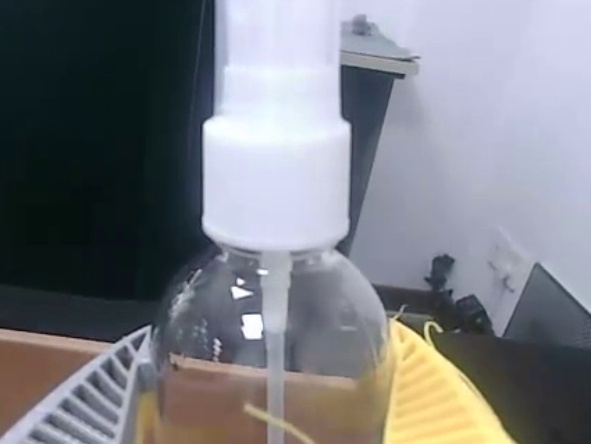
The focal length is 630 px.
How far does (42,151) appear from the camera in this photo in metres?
0.433

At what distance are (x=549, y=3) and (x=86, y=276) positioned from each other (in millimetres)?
1299

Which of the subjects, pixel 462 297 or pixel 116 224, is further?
pixel 462 297

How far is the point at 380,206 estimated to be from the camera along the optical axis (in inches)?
69.78

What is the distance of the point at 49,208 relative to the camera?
0.445 m

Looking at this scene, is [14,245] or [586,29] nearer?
[14,245]

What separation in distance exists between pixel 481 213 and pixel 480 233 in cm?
5.0

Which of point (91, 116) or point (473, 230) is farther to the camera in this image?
point (473, 230)

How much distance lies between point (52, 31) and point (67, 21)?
12 millimetres

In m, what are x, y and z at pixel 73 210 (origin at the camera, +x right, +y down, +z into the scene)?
(-0.160, -0.008, 0.446)

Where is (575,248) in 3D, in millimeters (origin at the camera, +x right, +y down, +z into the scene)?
(541, 52, 1272)

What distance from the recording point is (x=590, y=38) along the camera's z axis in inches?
50.45

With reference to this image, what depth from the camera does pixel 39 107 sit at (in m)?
0.423

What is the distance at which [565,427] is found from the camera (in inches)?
9.75

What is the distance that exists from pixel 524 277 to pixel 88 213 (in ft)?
3.883

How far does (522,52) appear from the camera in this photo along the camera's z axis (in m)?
1.526

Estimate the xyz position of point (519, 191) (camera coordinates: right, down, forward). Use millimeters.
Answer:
(504, -68, 1473)

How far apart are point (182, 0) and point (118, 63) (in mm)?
60

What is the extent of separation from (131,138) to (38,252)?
11.5 centimetres

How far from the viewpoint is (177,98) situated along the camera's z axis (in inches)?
16.18

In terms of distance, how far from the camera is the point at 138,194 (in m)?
0.439
